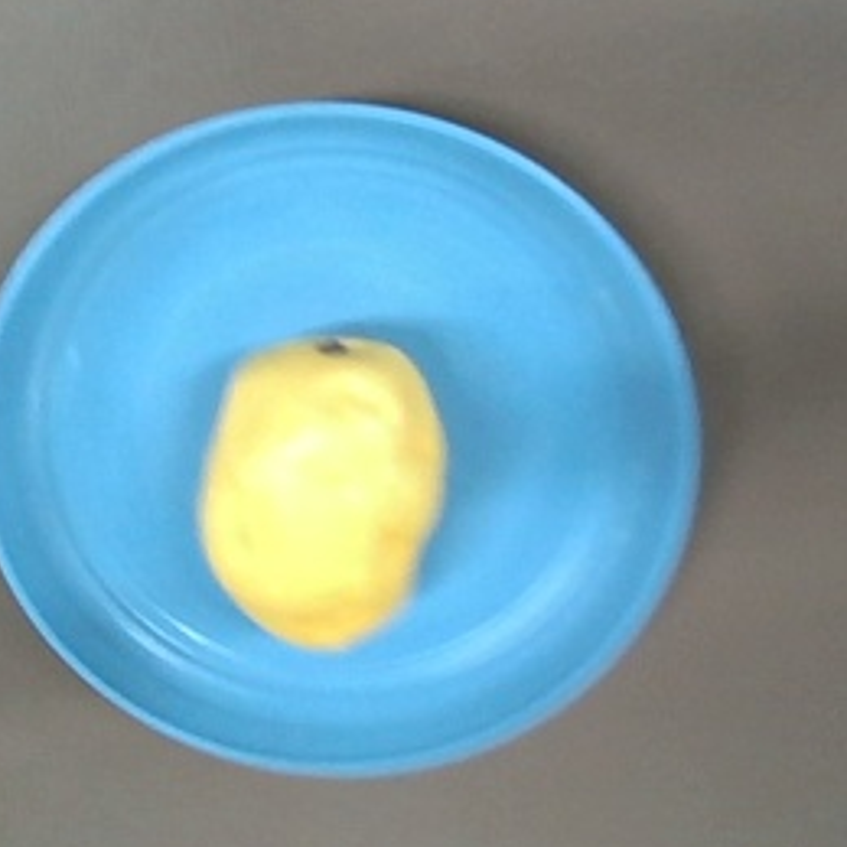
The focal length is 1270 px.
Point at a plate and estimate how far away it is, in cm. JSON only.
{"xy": [252, 229], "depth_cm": 34.8}
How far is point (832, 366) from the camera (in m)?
0.372
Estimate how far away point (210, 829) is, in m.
0.422
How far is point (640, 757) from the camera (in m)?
0.416
